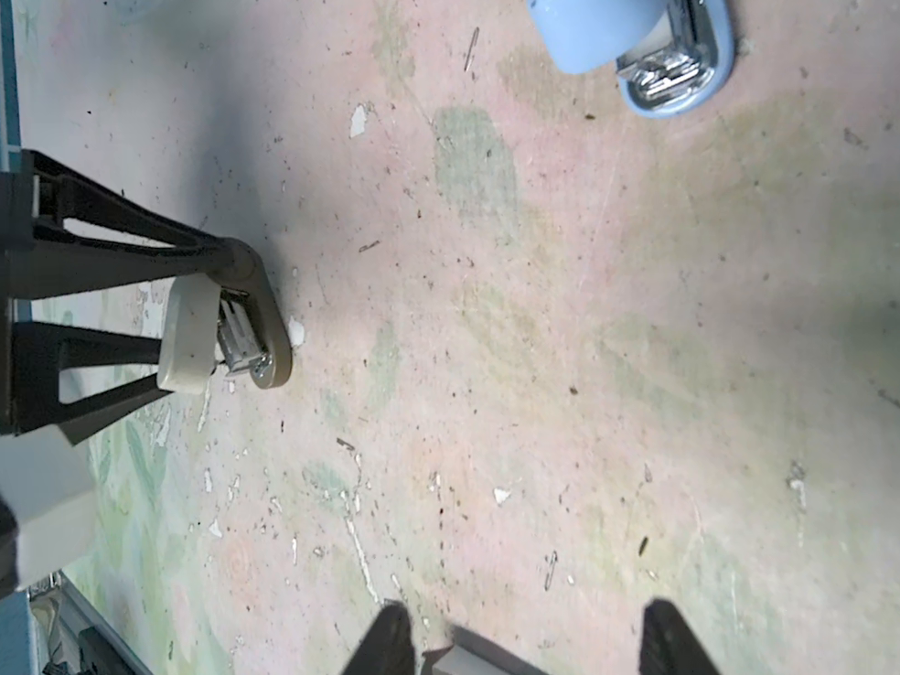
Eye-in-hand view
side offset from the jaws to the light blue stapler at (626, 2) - 2 centimetres right
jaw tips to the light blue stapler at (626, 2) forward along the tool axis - 6 centimetres
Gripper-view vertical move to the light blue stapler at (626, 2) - up
